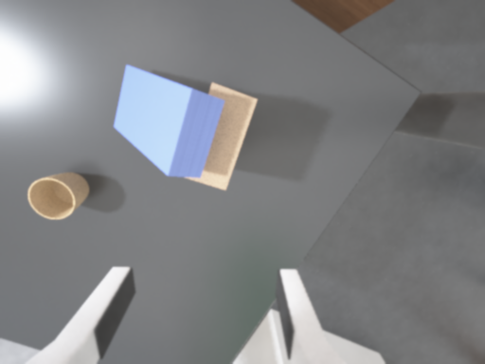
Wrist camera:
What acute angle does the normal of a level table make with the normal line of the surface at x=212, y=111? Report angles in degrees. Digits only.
39

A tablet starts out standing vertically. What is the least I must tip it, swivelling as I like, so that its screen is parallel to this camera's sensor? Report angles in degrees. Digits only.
72

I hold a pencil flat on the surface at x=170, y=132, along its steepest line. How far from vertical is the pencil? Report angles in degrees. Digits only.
39

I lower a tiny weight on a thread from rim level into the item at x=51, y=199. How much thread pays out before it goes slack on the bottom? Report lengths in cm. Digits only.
3.4

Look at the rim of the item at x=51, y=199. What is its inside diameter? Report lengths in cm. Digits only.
4.4

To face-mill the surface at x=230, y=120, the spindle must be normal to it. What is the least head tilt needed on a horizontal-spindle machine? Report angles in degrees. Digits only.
90

